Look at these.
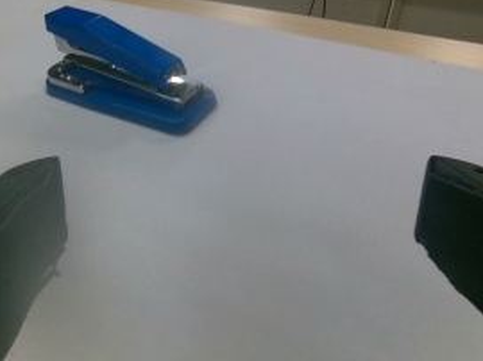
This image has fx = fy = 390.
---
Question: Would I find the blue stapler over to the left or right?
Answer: left

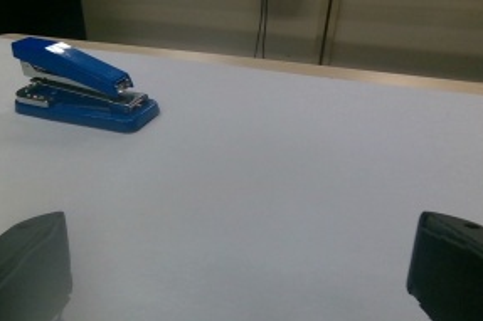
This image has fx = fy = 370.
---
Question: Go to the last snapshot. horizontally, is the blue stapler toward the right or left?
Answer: left

